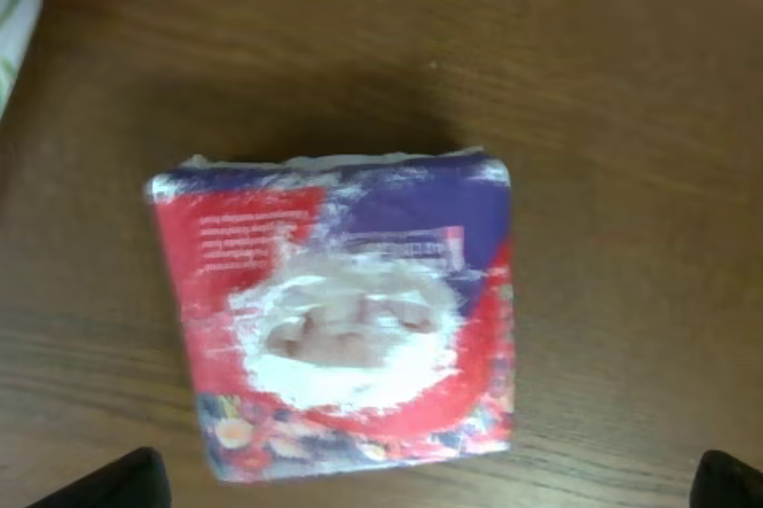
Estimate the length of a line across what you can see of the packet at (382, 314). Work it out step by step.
Real span ≈ 10.6 cm
Endpoints: (182, 321), (511, 311)
Apparent span = √((511 − 182)² + (321 − 311)²) = 329 px
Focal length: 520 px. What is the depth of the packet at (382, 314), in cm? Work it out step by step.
Depth = focal length × real span ÷ apparent span = 520 × 10.6 ÷ 329 = 16.8 cm
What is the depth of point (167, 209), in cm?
15.5
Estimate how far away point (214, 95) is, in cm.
22.9
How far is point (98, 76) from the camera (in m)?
0.221
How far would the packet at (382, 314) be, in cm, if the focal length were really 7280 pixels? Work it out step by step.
Depth = focal length × real span ÷ apparent span = 7280 × 10.6 ÷ 329 = 234.6 cm
